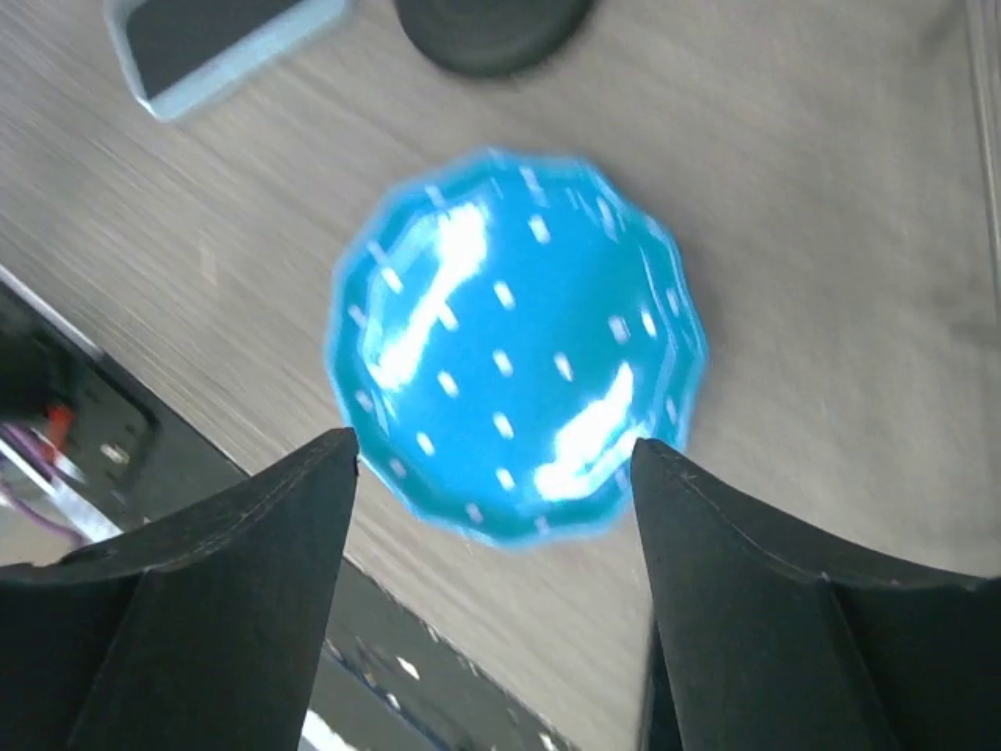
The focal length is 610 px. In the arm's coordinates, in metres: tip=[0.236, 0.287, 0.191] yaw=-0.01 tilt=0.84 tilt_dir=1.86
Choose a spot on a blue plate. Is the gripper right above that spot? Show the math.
Blue plate: pixel (516, 329)
Going straight down, the gripper lands at: (601, 384)
Error right in the picture ≈ -0.044 m
Error up in the picture ≈ 0.027 m
Picture right, in the arm's axes = (cos(yaw), sin(yaw)) = (cos(-0.01), sin(-0.01)) = (1.000, -0.010)
Picture up, in the arm's axes = (-sin(yaw), cos(yaw)) = (0.010, 1.000)
Move = error right × picture right + error up × picture up = -0.044 × (1.000, -0.010) + 0.027 × (0.010, 1.000) = (-0.044, 0.027) m
Target = tip + move = (0.236, 0.287) + (-0.044, 0.027) = (0.192, 0.314) m
Length of the move = √((-0.044)² + 0.027²) = 0.052 m
Lined up (within 0.02 m)? 0.052 ≥ 0.02, so no
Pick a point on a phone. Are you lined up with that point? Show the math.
Phone: pixel (185, 50)
Going straight down, the gripper lands at: (601, 384)
Error right in the picture ≈ -0.250 m
Error up in the picture ≈ 0.190 m
Picture right, in the arm's axes = (cos(yaw), sin(yaw)) = (cos(-0.01), sin(-0.01)) = (1.000, -0.010)
Picture up, in the arm's axes = (-sin(yaw), cos(yaw)) = (0.010, 1.000)
Move = error right × picture right + error up × picture up = -0.250 × (1.000, -0.010) + 0.190 × (0.010, 1.000) = (-0.248, 0.193) m
Target = tip + move = (0.236, 0.287) + (-0.248, 0.193) = (-0.012, 0.480) m
Length of the move = √((-0.248)² + 0.193²) = 0.314 m
Lined up (within 0.02 m)? 0.314 ≥ 0.02, so no
